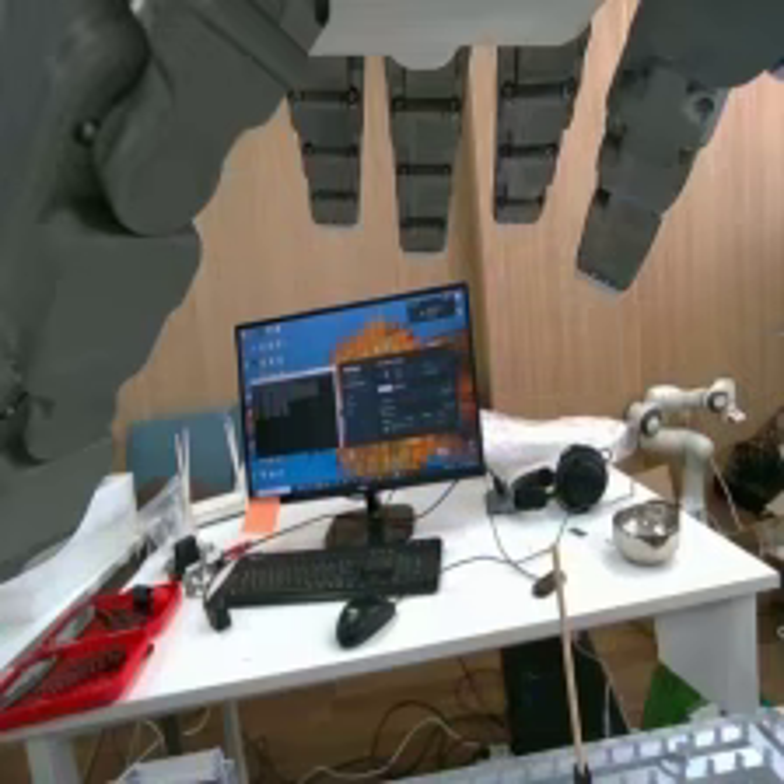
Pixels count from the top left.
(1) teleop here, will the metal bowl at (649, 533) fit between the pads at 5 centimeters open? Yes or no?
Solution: No
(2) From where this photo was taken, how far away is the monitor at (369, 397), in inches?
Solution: 42.9 inches
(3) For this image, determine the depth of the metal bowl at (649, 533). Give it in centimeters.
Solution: 81.6 centimeters
